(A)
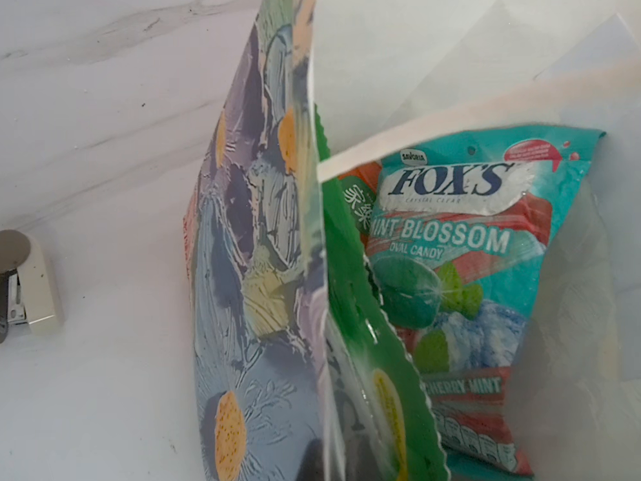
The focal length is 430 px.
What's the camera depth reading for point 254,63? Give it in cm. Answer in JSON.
{"value_cm": 12.1}
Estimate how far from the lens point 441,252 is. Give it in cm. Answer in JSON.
{"value_cm": 19.4}
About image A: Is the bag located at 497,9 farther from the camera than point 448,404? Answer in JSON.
{"value": false}
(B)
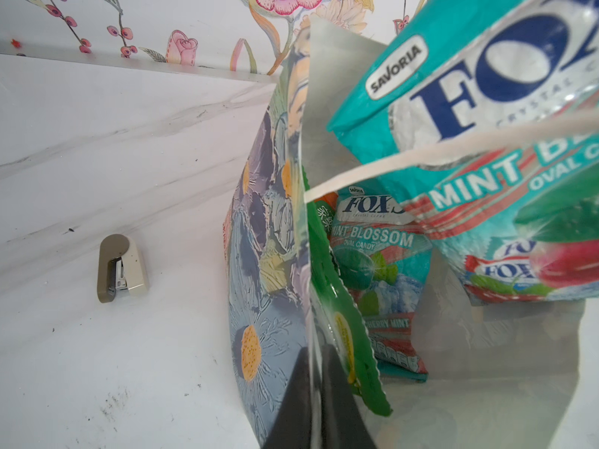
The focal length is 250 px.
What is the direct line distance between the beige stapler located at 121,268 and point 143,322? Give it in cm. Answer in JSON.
{"value_cm": 6.1}
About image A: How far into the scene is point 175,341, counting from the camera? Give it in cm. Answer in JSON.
{"value_cm": 32.0}
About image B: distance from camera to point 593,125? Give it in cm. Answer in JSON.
{"value_cm": 6.4}
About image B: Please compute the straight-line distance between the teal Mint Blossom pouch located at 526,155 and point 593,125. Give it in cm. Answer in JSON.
{"value_cm": 1.6}
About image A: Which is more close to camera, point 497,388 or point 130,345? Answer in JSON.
{"value": "point 497,388"}
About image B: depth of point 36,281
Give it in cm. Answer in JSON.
{"value_cm": 28.6}
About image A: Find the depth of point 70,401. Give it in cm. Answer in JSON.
{"value_cm": 29.4}
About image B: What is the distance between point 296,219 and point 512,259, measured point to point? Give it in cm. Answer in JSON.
{"value_cm": 9.4}
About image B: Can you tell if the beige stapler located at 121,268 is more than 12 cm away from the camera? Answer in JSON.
{"value": true}
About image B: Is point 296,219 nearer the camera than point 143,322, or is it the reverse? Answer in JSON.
{"value": "point 296,219"}
